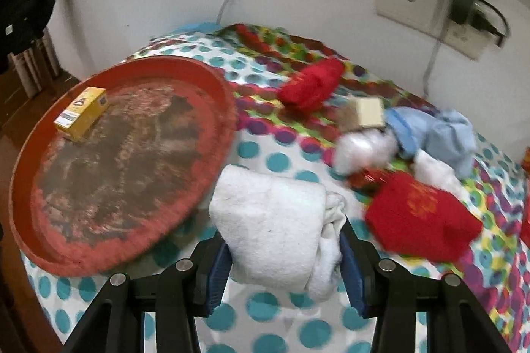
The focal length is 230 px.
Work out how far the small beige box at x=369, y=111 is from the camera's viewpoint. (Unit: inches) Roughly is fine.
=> 8 inches
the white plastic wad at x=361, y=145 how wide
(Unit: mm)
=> 36 millimeters
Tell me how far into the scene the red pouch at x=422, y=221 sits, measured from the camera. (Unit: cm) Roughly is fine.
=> 15 centimeters
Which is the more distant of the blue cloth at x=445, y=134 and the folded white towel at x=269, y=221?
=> The blue cloth
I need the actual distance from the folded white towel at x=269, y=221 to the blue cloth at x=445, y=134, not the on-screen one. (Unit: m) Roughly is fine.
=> 0.22 meters
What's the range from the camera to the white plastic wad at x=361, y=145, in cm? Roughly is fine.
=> 21 centimeters
